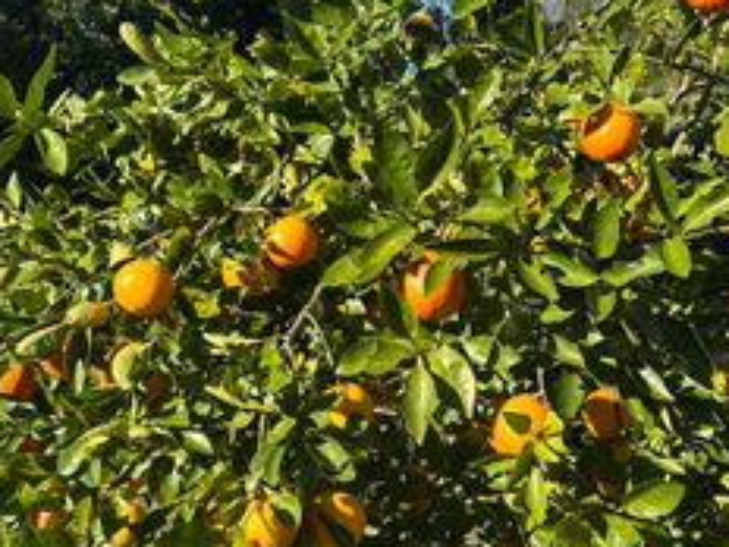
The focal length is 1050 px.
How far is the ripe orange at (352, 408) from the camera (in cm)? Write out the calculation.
Opposite edges: (347, 381), (347, 427)
Physical size ~ 5.4 cm
Apparent size = 427 - 381 = 46 px
Depth = focal length * physical size / apparent size = 1050 * 5.4 / 46 = 123.3 cm
